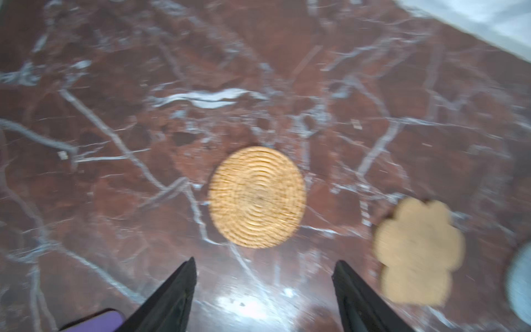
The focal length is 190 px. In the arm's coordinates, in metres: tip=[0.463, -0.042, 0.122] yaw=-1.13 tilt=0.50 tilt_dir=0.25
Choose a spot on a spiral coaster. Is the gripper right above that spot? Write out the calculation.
Spiral coaster: pixel (257, 194)
Spot straight below the gripper: (251, 216)
Gap right in the image ≈ 0.006 m
Gap up in the image ≈ 0.024 m
Image right, in the arm's axes = (cos(yaw), sin(yaw)) = (cos(-1.13), sin(-1.13)) = (0.427, -0.904)
Image up, in the arm's axes = (-sin(yaw), cos(yaw)) = (0.904, 0.427)
Move = gap right × image right + gap up × image up = 0.006 × (0.427, -0.904) + 0.024 × (0.904, 0.427) = (0.024, 0.005) m
Goal = tip + move = (0.463, -0.042) + (0.024, 0.005) = (0.487, -0.037) m
Length of the move = √(0.024² + 0.005²) = 0.025 m
Lined up (within 0.02 m)? 0.025 ≥ 0.02, so no
